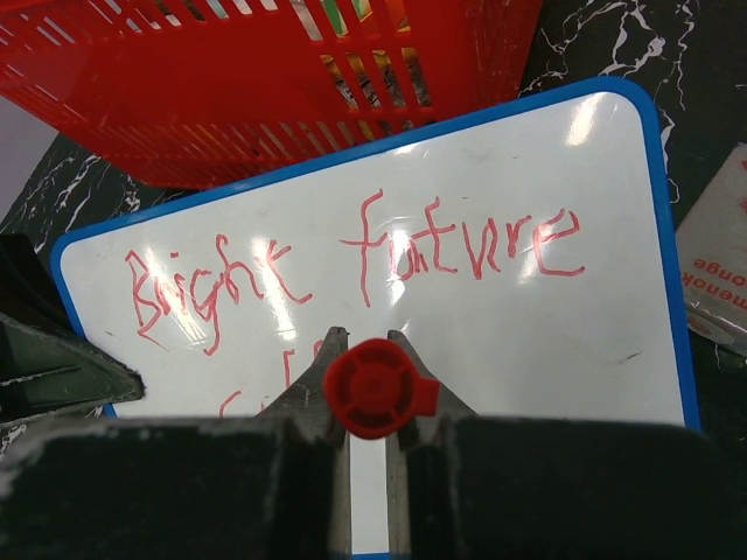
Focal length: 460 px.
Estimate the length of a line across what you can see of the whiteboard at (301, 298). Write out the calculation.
Real size ≈ 30.3 cm
Edges: (76, 329), (675, 249)
Size in the image = sqrt((675 - 76)^2 + (329 - 249)^2) = 604 px
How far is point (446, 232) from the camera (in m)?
0.202
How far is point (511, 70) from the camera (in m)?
0.321
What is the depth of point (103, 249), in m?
0.245
